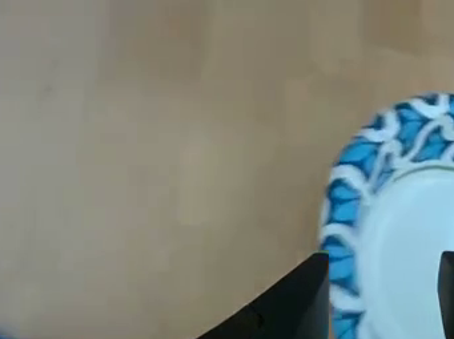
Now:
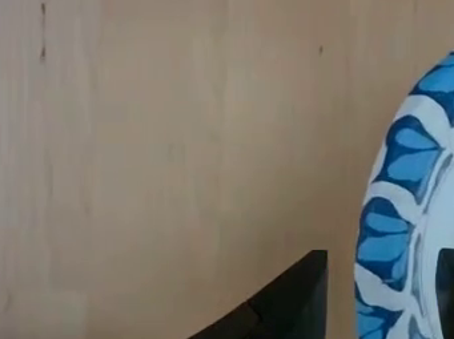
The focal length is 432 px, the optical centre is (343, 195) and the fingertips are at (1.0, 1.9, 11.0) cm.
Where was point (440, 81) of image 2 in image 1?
[354, 155]
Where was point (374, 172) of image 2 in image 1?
[323, 218]
